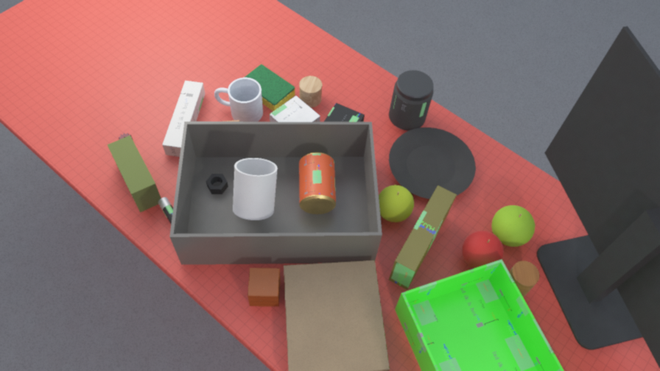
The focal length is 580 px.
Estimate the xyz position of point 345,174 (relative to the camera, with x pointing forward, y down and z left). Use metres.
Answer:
(1.257, -0.023, -0.034)

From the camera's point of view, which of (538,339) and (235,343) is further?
(235,343)

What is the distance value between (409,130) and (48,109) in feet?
2.690

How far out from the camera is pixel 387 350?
41.76 inches

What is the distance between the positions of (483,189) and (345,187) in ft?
0.983

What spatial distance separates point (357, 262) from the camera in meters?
1.104

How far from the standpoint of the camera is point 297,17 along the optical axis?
4.966ft

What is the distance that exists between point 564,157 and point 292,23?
754 mm

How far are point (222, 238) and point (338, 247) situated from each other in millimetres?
215

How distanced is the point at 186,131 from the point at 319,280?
40.0 cm

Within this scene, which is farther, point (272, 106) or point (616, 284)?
point (272, 106)

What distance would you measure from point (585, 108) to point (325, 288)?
0.581m

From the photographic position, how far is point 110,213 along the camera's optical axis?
1184 millimetres

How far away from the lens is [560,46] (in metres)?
2.448

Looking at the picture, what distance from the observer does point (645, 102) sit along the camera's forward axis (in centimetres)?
91.0

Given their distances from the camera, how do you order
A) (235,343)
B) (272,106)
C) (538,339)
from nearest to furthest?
1. (538,339)
2. (272,106)
3. (235,343)

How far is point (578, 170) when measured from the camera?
43.96 inches

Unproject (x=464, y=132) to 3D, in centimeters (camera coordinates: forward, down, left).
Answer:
(133.7, -12.3, -31.0)

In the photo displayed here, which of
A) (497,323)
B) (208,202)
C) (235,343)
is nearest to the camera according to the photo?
(497,323)

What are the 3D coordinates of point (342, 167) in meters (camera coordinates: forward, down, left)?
(1.266, -0.039, -0.027)

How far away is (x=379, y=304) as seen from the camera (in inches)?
41.78

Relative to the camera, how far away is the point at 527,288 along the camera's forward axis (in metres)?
1.061
